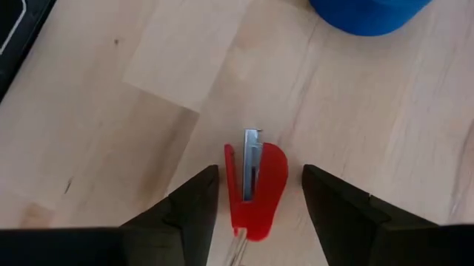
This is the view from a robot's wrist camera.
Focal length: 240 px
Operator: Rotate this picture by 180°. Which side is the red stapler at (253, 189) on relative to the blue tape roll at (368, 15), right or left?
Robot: Right
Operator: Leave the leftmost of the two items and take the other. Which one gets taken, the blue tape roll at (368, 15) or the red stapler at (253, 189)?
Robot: The blue tape roll
